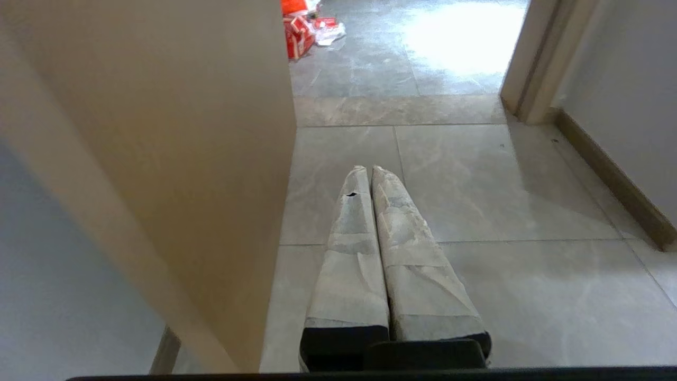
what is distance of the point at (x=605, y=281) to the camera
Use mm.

894 mm

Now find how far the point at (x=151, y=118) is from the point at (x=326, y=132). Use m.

1.078 m

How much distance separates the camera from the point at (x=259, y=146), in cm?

78.4 cm

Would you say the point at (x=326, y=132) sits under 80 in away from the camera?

yes

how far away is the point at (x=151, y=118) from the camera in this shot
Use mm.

337 mm

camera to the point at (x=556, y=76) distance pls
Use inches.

49.5 in

